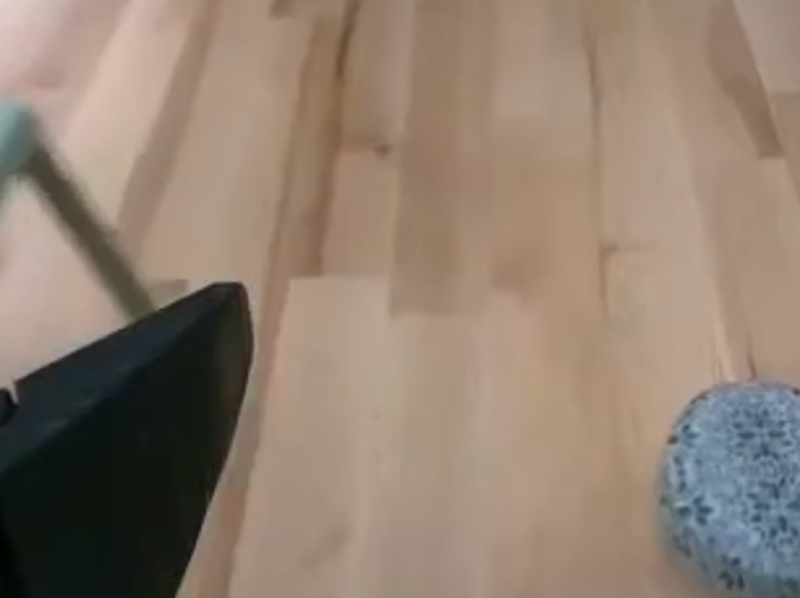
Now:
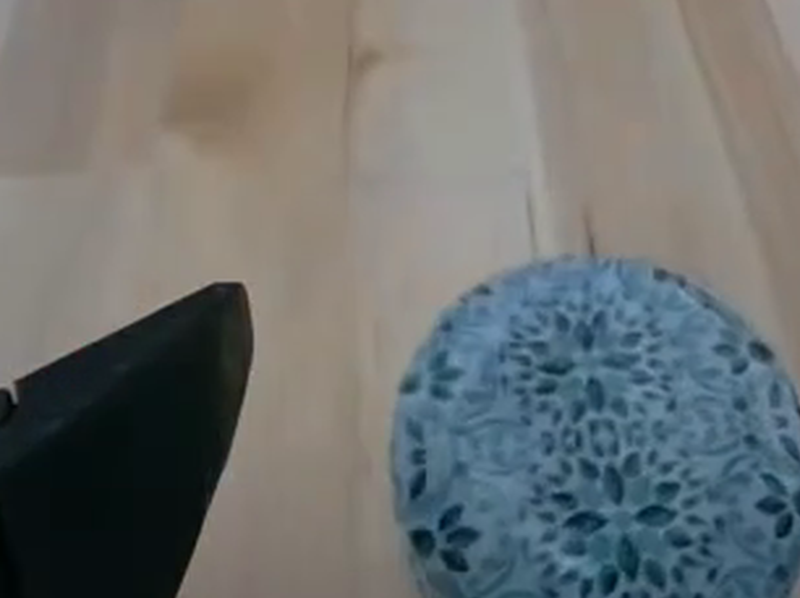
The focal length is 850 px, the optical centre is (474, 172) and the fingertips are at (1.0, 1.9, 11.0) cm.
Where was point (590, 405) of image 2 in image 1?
[762, 454]
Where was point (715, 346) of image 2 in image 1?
out of view
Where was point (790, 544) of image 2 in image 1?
out of view
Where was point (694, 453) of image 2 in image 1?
out of view
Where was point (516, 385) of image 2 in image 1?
[725, 443]
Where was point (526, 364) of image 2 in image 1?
[730, 433]
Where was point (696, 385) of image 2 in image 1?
out of view
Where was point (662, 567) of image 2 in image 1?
[798, 529]
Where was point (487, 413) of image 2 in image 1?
[712, 455]
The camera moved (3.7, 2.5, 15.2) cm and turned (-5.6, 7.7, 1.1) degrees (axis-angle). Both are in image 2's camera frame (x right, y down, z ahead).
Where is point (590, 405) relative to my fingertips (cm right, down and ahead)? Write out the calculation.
Match in image 1: (762, 454)
Lens distortion: small
Corrected for the turn = (762, 454) rotated by (5.6, -7.7, -1.1) degrees = (638, 352)
Parallax in y = 352 − 405 = -53 px
Pixels from centre = 352 − 172 = 180 px
Depth = (focal length × move down − pixels from centre × move ahead) ÷ parallax = (850 × 2.5 − 180 × 15.2) ÷ (-53) = (2125 − 2736) ÷ (-53) = -611 ÷ (-53) = 11.5 cm
Right of the camera = (x − centre x) × depth ÷ focal length = (590 − 474) × 11.5 ÷ 850 = 1.6 cm
Down from the camera = (y − centre y) × depth ÷ focal length = (405 − 172) × 11.5 ÷ 850 = 3.2 cm
Offset = (right, down, depth) − fingertips = (1.6, 3.2, 11.5) − (1.0, 1.9, 11.0) = (0.6, 1.3, 0.5) cm
Between the fingers? maybe
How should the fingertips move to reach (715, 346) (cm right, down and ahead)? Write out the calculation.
Match in image 1: out of view, so can't triangulate
Depth ≈ 13.1 cm
Right of the camera = (x − centre x) × depth ÷ focal length = (715 − 474) × 13.1 ÷ 850 = 3.7 cm
Down from the camera = (y − centre y) × depth ÷ focal length = (346 − 172) × 13.1 ÷ 850 = 2.7 cm
Offset = (right, down, depth) − fingertips = (3.7, 2.7, 13.1) − (1.0, 1.9, 11.0) = (2.7, 0.8, 2.1) cm
Between the fingers? no
